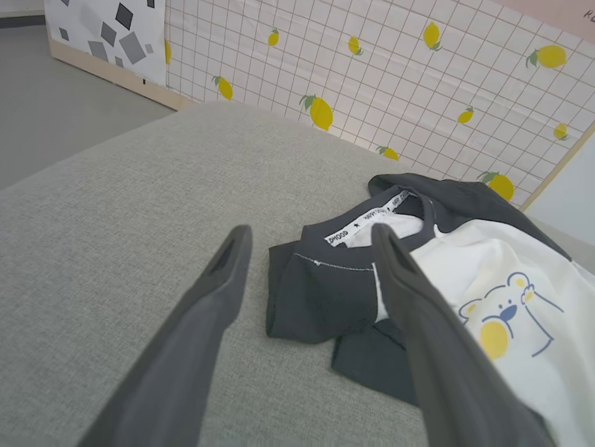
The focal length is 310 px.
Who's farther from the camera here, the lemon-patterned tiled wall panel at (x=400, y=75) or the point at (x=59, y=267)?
lemon-patterned tiled wall panel at (x=400, y=75)
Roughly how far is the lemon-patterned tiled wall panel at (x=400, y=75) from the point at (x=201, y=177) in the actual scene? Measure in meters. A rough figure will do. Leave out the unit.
0.71
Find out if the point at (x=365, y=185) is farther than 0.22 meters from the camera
Yes
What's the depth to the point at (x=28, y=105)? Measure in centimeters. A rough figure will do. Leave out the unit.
88
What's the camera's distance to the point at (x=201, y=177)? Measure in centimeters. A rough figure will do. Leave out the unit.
28
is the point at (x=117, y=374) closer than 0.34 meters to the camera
Yes
